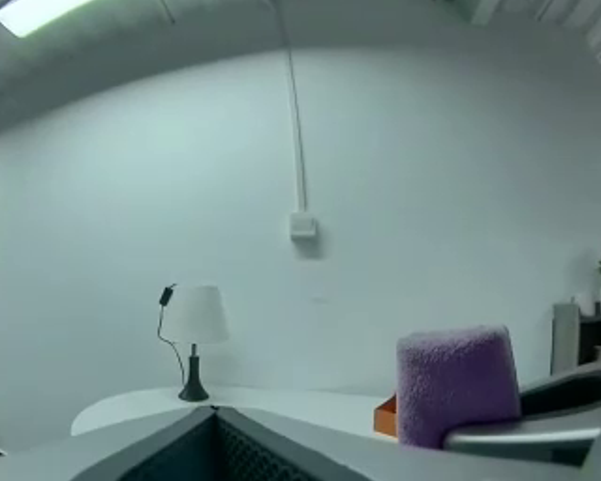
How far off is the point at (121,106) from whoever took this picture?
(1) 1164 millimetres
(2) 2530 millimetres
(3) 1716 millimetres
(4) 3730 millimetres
(1)
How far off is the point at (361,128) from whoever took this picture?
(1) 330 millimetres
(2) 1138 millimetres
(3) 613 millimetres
(2)
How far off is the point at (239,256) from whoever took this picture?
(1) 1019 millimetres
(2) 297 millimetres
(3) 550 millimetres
(1)
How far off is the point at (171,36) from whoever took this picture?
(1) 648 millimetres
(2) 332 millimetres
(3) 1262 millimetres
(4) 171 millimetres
(3)
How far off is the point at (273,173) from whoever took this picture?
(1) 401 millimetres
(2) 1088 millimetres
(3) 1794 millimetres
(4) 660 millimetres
(2)
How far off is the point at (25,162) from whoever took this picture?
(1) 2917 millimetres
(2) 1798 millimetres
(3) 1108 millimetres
(3)
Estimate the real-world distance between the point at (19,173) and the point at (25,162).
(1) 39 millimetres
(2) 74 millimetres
(2)
